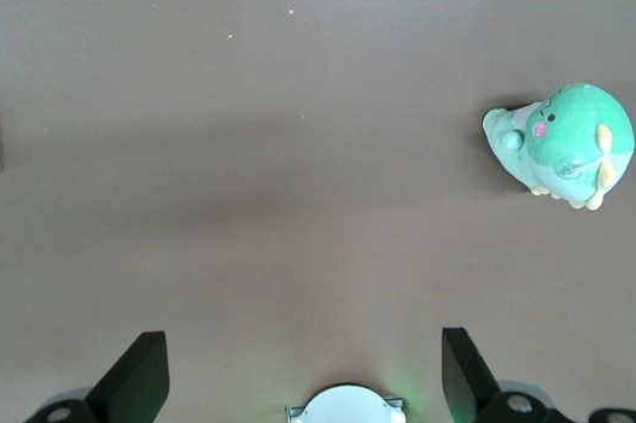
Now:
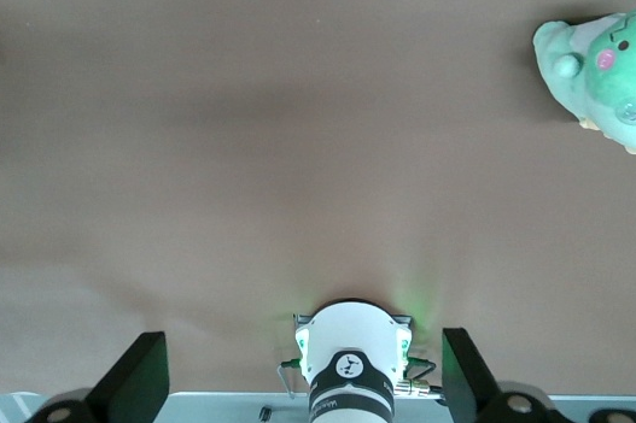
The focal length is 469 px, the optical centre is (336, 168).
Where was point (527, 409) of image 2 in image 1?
on the gripper
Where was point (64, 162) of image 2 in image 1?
[62, 258]
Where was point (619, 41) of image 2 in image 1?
[547, 115]
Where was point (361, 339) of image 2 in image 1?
[357, 422]
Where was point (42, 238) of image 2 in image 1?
[29, 341]
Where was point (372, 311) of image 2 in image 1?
[364, 393]
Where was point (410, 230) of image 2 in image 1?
[395, 305]
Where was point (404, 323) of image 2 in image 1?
[397, 407]
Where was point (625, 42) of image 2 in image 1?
[552, 115]
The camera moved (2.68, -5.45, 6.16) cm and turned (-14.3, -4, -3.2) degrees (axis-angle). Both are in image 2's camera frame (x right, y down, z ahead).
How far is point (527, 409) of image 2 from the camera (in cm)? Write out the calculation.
In image 1: it moves with the camera, so can't triangulate
Depth by eye ≈ 10.1 cm
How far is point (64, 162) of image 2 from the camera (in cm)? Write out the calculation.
In image 1: (62, 258)
Lens distortion: small
Without the rotation = (62, 258) rotated by (14.3, 4, 3.2) degrees = (106, 125)
Shift in x = 106 - 64 = 42 px
Pixels from centre = 106 - 336 = -230 px
Depth = (focal length × move right - pixels from centre × move ahead) / shift = (469 × 2.68 - (-230) × 6.16) / 42 = (1256.92 - (-1416.8)) / 42 = 2673.72 / 42 = 63.7 cm
